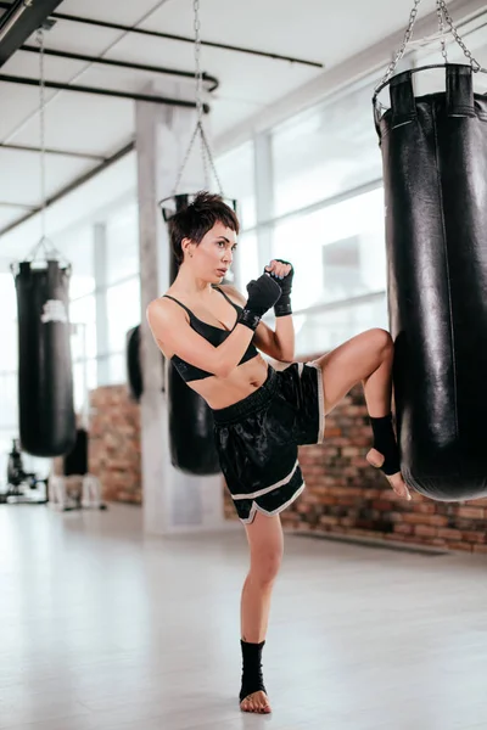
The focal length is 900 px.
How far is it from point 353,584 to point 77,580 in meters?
1.69

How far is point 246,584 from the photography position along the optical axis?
2881mm

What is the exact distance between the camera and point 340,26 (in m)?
6.43

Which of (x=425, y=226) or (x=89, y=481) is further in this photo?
(x=89, y=481)

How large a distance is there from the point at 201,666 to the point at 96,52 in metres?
4.92

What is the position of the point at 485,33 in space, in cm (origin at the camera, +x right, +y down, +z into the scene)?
(162, -223, 606)

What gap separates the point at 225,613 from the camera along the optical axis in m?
4.36

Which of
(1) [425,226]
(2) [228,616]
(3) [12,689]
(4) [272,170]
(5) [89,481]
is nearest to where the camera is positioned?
(1) [425,226]

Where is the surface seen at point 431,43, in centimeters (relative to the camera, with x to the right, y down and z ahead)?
(129, -221, 619)

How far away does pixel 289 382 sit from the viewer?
2.86 metres

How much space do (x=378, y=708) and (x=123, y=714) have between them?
2.60 ft

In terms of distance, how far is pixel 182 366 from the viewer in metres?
2.82

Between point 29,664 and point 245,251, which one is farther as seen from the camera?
point 245,251

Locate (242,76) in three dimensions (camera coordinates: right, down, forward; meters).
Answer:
(0.00, -2.34, 7.32)

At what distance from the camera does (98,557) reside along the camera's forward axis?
650 cm

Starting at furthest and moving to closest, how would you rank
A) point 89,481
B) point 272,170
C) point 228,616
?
point 89,481 > point 272,170 > point 228,616

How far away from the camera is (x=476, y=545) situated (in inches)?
237

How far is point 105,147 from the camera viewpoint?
9.05 metres

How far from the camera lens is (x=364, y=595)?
4711mm

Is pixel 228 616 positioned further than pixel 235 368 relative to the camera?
Yes

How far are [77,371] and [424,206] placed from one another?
34.2ft

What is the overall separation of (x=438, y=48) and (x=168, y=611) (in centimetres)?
427

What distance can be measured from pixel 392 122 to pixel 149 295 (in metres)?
5.29
